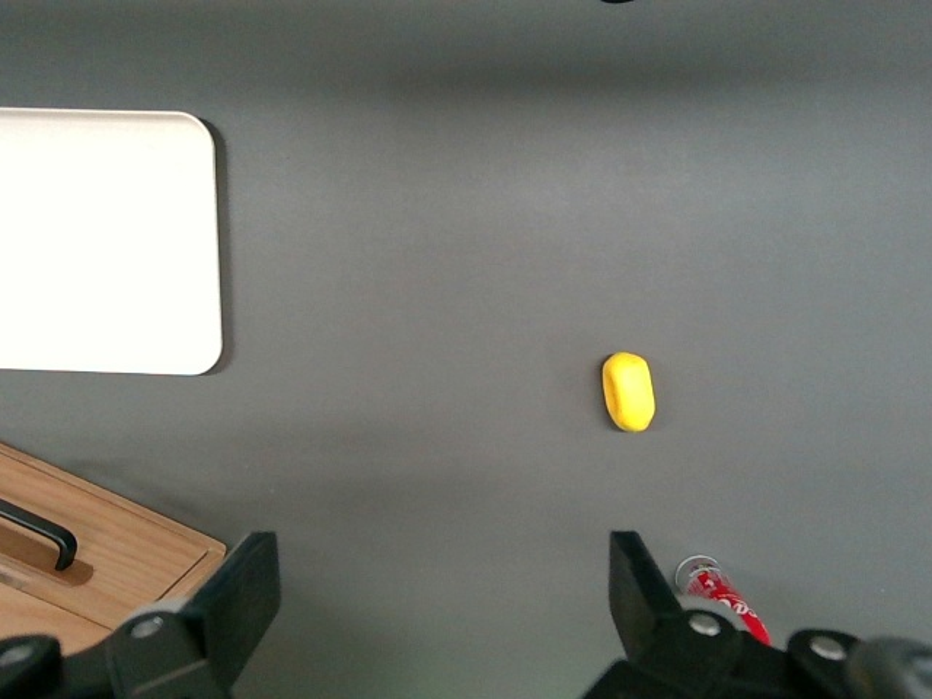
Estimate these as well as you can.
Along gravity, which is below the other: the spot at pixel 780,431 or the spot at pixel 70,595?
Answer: The spot at pixel 780,431.
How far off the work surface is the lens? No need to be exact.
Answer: 585mm.
